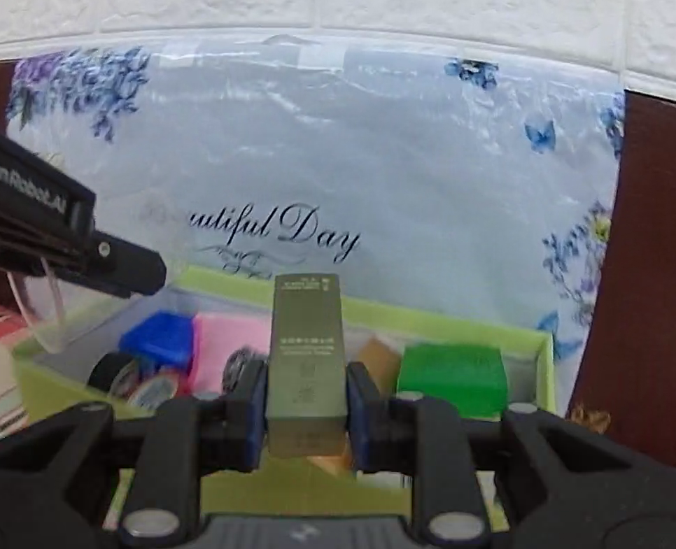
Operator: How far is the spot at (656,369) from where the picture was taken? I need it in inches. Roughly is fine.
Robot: 12 inches
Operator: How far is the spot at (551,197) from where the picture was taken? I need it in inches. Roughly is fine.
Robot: 11 inches
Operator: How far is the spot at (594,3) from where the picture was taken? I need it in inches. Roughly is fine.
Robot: 10 inches
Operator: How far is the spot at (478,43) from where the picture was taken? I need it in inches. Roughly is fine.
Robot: 11 inches
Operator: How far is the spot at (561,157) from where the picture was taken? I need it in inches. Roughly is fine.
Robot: 11 inches
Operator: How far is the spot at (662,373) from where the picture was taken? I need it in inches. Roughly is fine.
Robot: 12 inches
